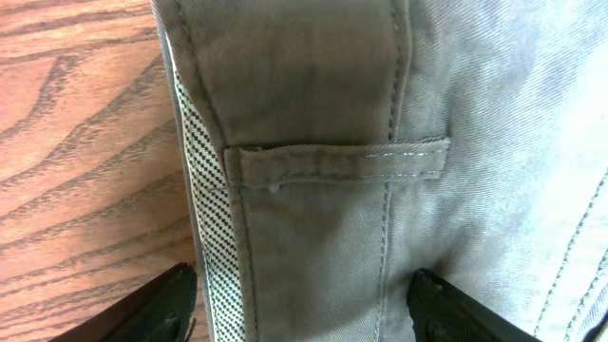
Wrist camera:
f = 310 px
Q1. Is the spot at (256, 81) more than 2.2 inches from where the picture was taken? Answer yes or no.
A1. Yes.

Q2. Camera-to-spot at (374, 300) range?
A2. 3.9 inches.

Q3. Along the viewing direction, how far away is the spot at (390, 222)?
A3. 3.5 inches.

